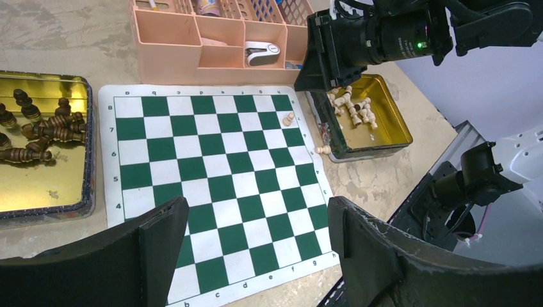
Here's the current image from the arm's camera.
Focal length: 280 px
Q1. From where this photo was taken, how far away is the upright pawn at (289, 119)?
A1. About 0.504 m

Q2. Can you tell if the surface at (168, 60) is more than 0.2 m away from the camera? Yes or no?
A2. Yes

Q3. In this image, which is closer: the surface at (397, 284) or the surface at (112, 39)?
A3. The surface at (397, 284)

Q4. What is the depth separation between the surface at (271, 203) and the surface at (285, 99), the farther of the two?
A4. About 0.104 m

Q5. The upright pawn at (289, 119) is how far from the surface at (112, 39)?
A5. About 0.321 m

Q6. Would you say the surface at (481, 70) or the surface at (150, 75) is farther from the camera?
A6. The surface at (481, 70)

